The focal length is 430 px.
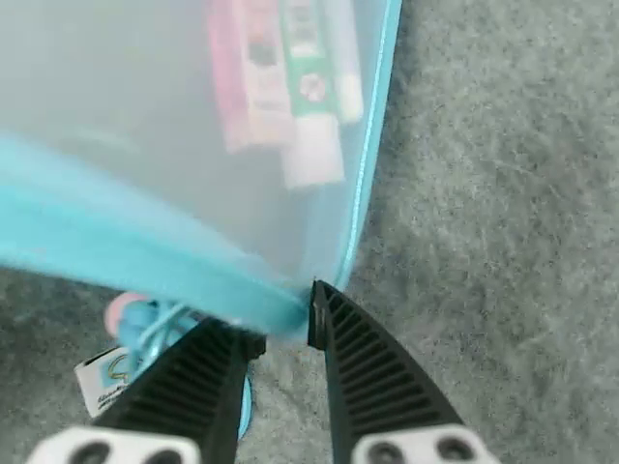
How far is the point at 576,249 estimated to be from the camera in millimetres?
207

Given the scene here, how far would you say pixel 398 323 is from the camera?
7.82 inches

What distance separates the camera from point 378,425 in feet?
0.27

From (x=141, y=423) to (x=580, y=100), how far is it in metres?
0.23

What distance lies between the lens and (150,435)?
0.244ft

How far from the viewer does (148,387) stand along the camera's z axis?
0.08 m

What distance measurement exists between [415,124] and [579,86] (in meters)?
0.08

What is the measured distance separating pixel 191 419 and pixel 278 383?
11.4 centimetres

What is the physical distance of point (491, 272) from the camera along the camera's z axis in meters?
0.20

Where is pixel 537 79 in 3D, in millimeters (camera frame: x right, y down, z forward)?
(103, -72, 205)

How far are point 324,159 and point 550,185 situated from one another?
0.11 meters

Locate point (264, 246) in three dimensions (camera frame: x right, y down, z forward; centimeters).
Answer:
(-2.2, 0.6, 17.5)

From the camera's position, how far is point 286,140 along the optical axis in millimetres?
183

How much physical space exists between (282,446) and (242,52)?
0.554 feet

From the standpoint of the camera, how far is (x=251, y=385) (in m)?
0.19

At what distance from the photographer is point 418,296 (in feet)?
0.65

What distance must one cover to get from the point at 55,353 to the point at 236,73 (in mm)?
139

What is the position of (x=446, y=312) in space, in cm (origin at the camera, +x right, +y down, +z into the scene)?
(5.9, 3.7, 20.1)
